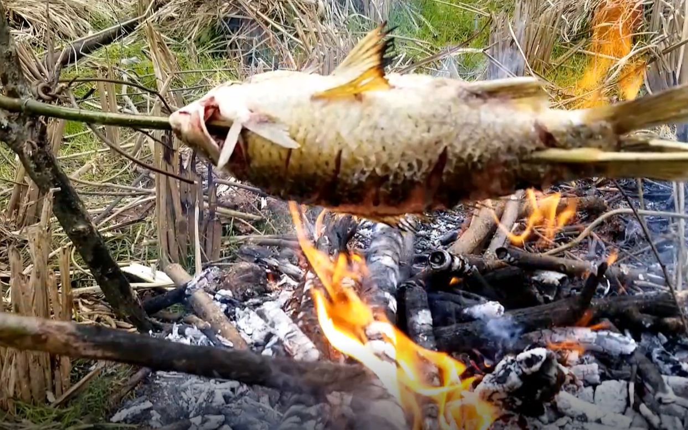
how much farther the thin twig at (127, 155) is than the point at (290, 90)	16.6 cm
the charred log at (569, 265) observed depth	99.3 cm
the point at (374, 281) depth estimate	94.5 cm
